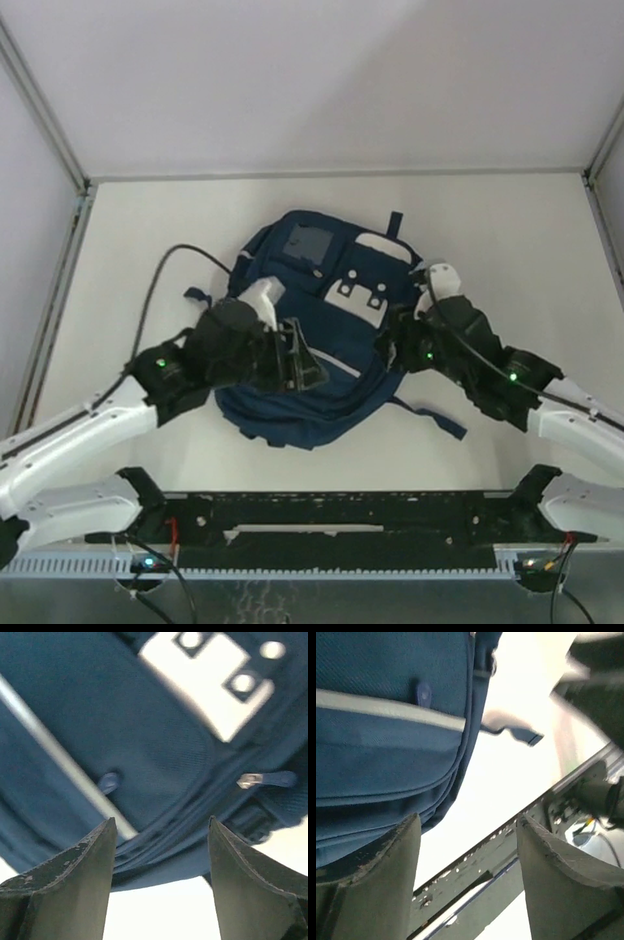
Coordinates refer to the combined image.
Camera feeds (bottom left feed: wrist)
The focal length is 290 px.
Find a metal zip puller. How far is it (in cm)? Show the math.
Location: (266, 780)
Opposite edges: (237, 781), (296, 778)
Size in pixels = √((296 − 237)² + (781 − 778)²) = 59 px
Real size ≈ 4.9 cm
Depth = focal length × real size ÷ size in pixels = 290 × 4.9 ÷ 59 = 24.1 cm
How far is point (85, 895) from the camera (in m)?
0.09
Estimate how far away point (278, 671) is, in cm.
23.2
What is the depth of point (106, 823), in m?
0.14
